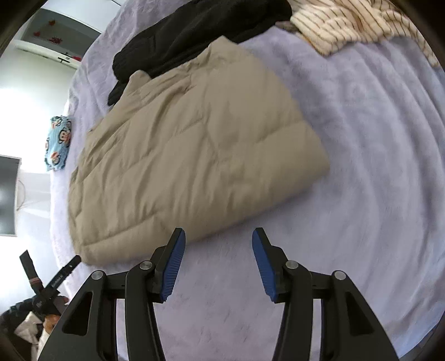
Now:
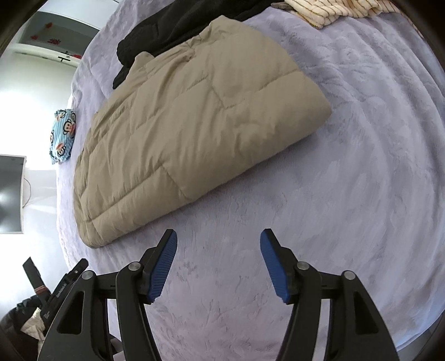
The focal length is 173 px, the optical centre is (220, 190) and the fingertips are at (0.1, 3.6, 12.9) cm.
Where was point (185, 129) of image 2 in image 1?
[178, 180]
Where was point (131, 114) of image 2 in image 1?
[124, 148]
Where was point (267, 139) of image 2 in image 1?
[260, 200]
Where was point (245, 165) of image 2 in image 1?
[237, 220]
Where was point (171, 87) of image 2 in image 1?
[165, 125]
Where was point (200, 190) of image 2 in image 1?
[192, 236]
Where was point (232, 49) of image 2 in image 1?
[231, 86]
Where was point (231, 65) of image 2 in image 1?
[228, 108]
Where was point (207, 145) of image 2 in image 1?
[200, 202]
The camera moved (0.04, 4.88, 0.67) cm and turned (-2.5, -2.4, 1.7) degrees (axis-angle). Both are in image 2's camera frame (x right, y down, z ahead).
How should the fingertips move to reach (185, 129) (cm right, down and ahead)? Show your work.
Match in image 1: (178, 180)
Lens distortion: small
With the camera's turn undone = (178, 180) rotated by (2.5, 2.4, -1.7) degrees = (185, 174)
Parallax in y = 174 - 129 = 45 px
Pixels from centre = 174 - 190 = -16 px
Depth = (focal length * move down - pixels from centre * move ahead) / parallax = (173 * 4.88 - (-16) * 0.67) / 45 = (844.24 - (-10.72)) / 45 = 854.96 / 45 = 19.0 cm
Right of the camera ≈ -4.0 cm
Down from the camera ≈ -7.1 cm
Offset = (right, down, depth) - fingertips = (-4.0, -7.1, 19.0) - (0.1, 3.6, 12.9) = (-4.1, -10.7, 6.1) cm
Between the fingers? no
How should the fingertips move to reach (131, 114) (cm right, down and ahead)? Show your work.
Match in image 1: (124, 148)
Lens distortion: too large to triangulate
Depth by eye ≈ 23.6 cm
Right of the camera ≈ -14.5 cm
Down from the camera ≈ -12.4 cm
Offset = (right, down, depth) - fingertips = (-14.5, -12.4, 23.6) - (0.1, 3.6, 12.9) = (-14.6, -16.0, 10.7) cm
Between the fingers? no
